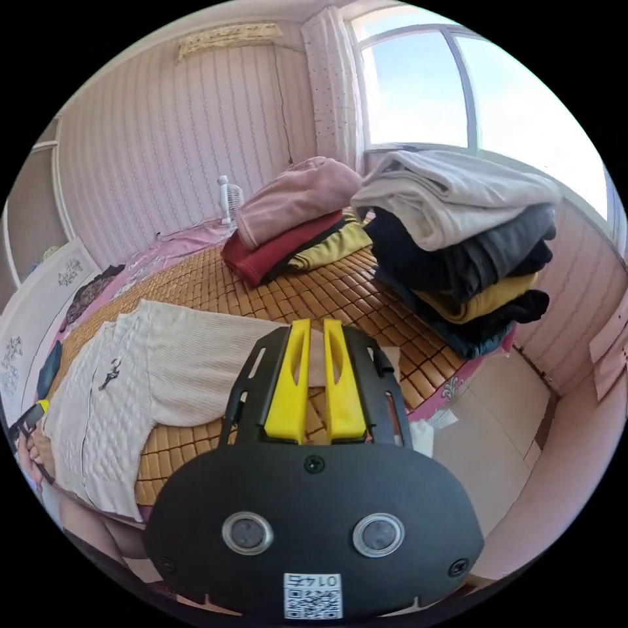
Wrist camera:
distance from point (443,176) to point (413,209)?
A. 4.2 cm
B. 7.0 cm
A
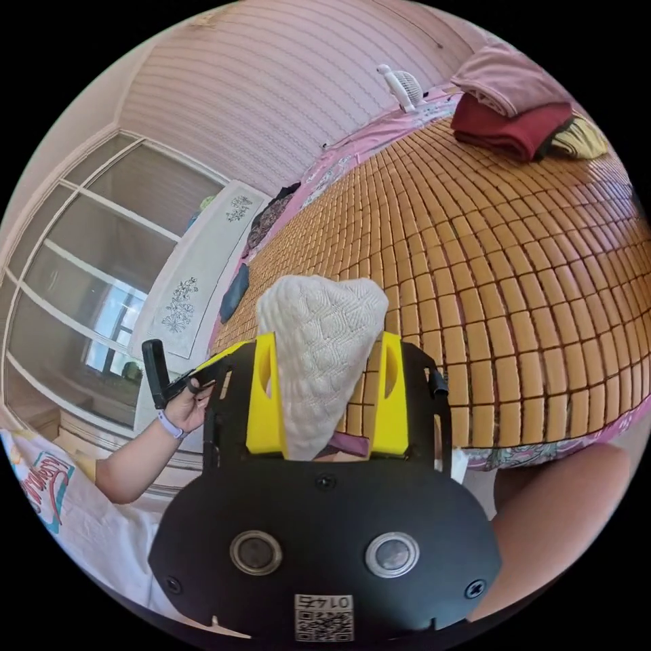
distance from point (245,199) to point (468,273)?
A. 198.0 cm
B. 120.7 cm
A
